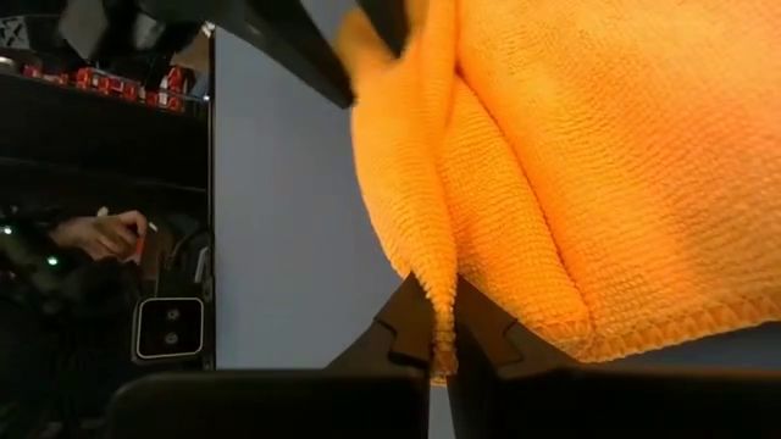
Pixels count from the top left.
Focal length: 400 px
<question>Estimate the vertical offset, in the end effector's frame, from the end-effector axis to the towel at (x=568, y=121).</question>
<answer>up: 0.044 m</answer>
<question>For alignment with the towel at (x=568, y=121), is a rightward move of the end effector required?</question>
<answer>yes</answer>
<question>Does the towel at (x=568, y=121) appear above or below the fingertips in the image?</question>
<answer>above</answer>
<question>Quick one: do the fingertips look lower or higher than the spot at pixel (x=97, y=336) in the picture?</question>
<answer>higher</answer>
